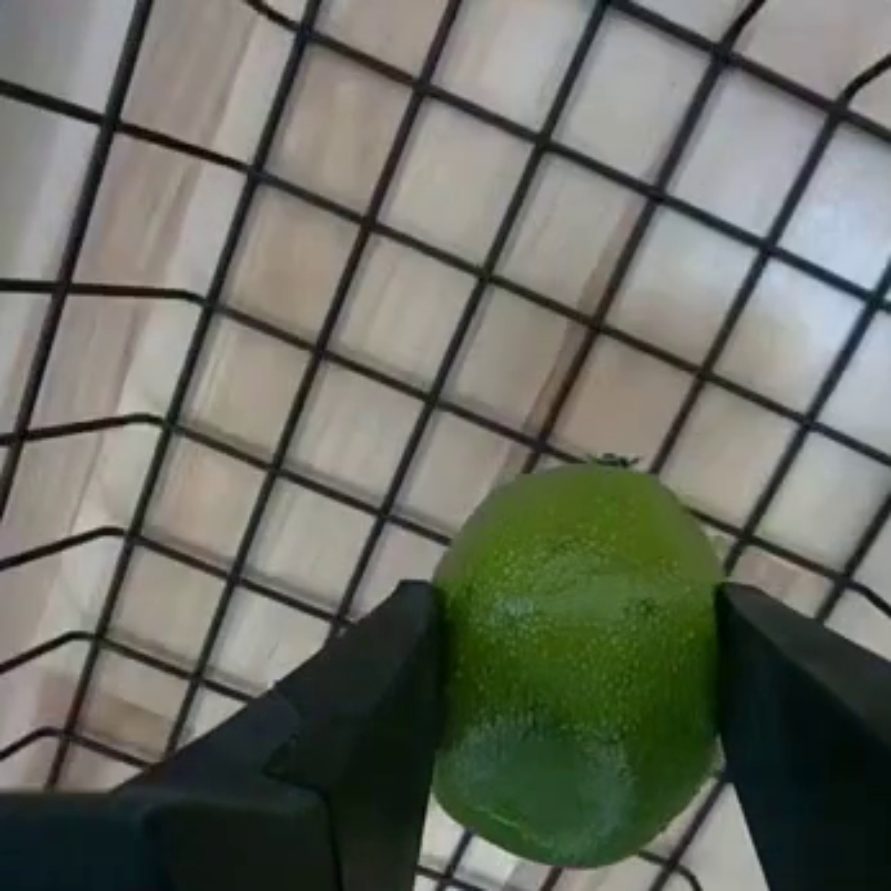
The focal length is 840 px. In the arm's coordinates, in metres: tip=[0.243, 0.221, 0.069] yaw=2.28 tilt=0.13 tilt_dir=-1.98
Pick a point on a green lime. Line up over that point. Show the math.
Green lime: pixel (578, 655)
Going straight down, the gripper lands at: (579, 616)
Error right in the image: about 0.000 m
Error up in the image: about 0.001 m
Image right, in the arm's axes = (cos(yaw), sin(yaw)) = (cos(2.28), sin(2.28)) = (-0.651, 0.759)
Image up, in the arm's axes = (-sin(yaw), cos(yaw)) = (-0.759, -0.651)
Move = error right * image right + error up * image up = 0.000 * (-0.651, 0.759) + 0.001 * (-0.759, -0.651) = (-0.001, -0.001) m
New position = tip + move = (0.243, 0.221) + (-0.001, -0.001) = (0.242, 0.220) m
Length of the move = sqrt((-0.001)^2 + (-0.001)^2) = 0.001 m
Already lined up (within 0.02 m)? 0.001 < 0.02, so yes
